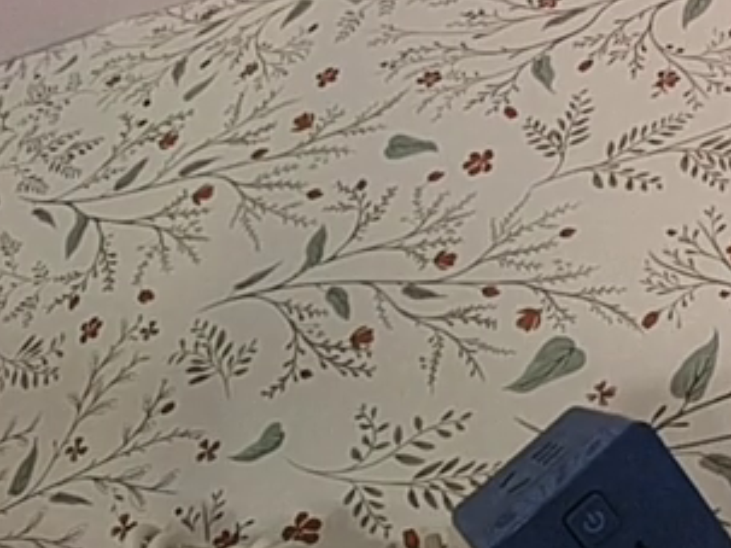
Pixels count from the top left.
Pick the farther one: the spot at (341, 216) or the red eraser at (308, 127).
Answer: I can't see the red eraser here.
